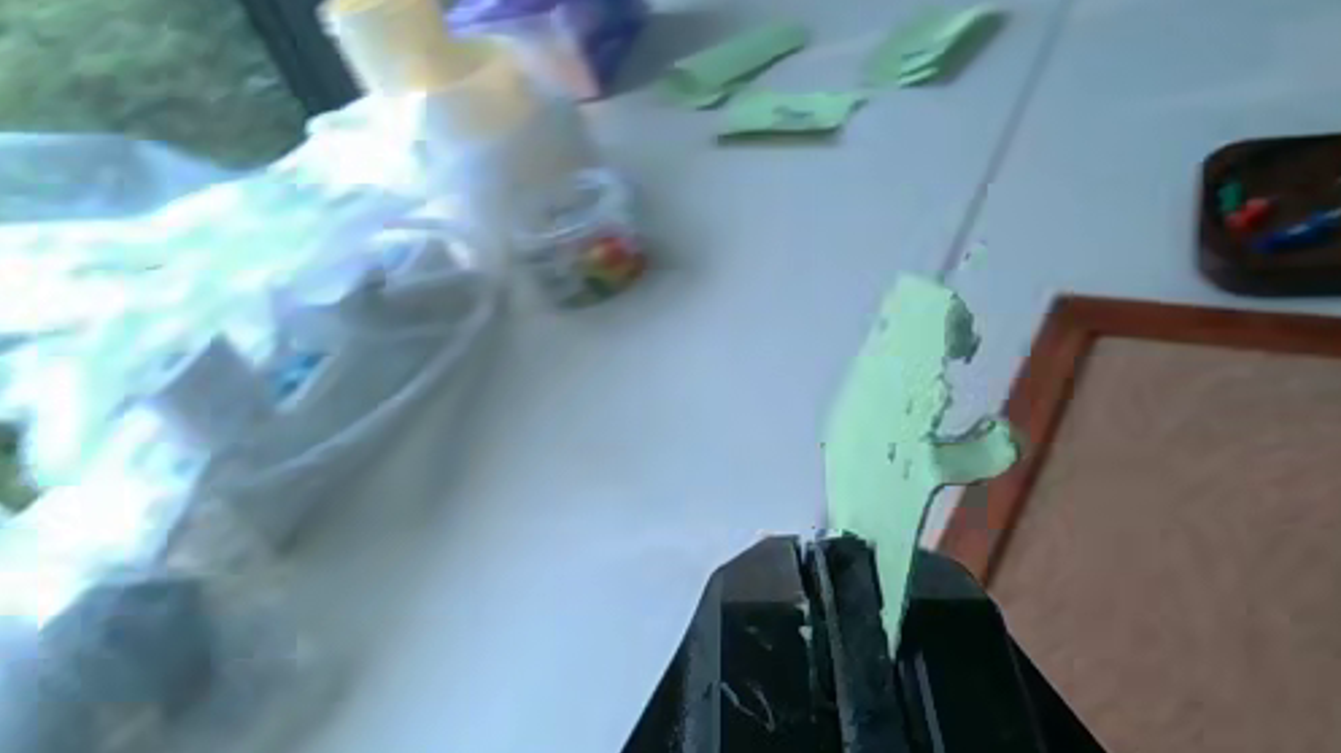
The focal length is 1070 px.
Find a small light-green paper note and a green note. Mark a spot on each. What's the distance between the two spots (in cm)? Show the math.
Small light-green paper note: pixel (910, 344), depth: about 9.1 cm
Green note: pixel (719, 68), depth: about 63.4 cm
Difference in the image plane: about 24.1 cm
Depth difference = 63.4 - 9.1 = 54.3 cm
Total distance = sqrt(difference in the image plane^2 + depth difference^2) = sqrt(24.1^2 + 54.3^2) = 59.4 cm
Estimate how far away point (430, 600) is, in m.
0.385
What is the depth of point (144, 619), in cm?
32.7
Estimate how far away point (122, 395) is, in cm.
36.4
